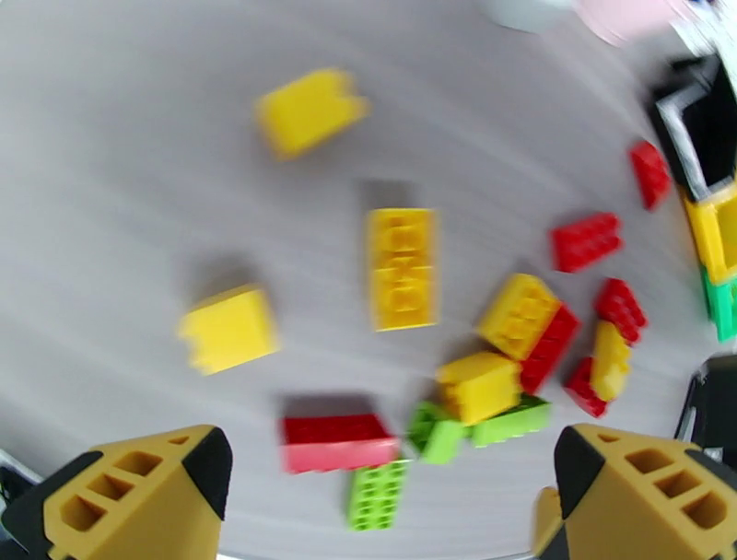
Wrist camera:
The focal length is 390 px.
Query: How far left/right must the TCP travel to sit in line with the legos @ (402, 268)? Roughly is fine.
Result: 1 cm to the right, more or less.
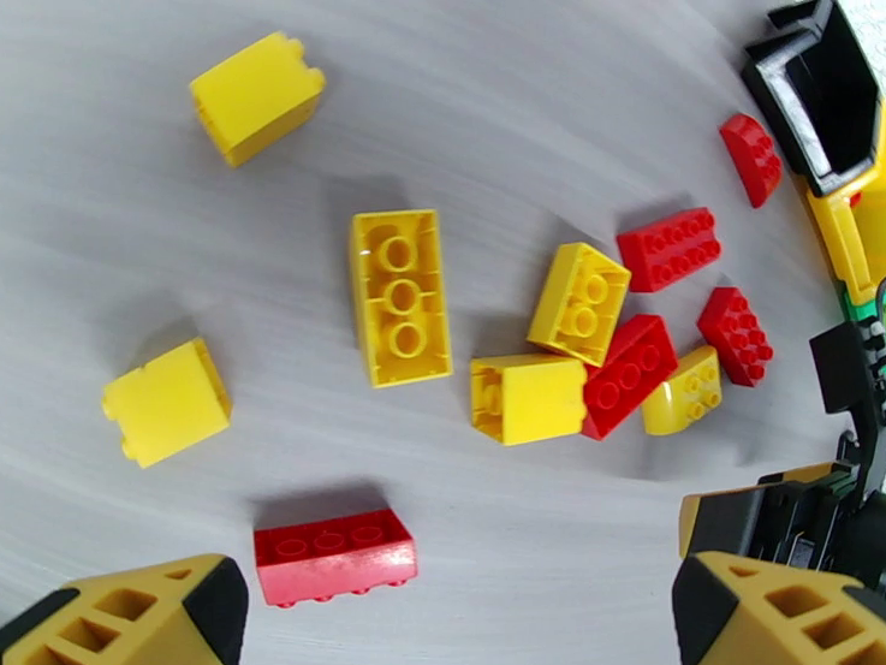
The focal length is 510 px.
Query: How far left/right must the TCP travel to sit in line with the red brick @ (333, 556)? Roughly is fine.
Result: 4 cm to the left, more or less.
